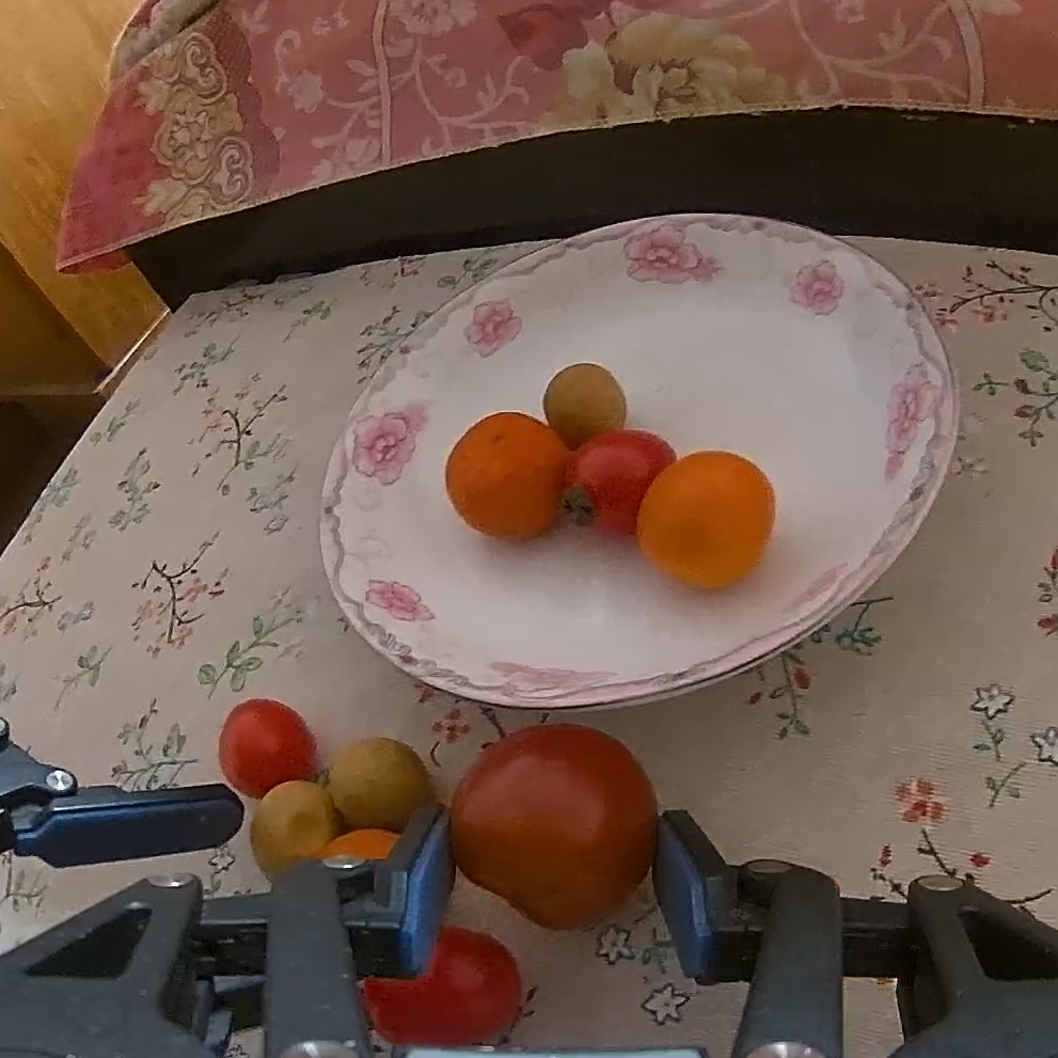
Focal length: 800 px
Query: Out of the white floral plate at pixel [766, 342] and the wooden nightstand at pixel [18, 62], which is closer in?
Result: The white floral plate
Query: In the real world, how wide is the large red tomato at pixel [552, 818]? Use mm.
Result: Approximately 35 mm
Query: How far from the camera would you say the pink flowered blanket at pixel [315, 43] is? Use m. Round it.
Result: Approximately 0.28 m
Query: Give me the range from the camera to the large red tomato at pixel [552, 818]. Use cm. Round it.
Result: Approximately 13 cm
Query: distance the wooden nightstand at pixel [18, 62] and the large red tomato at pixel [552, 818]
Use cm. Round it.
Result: Approximately 90 cm
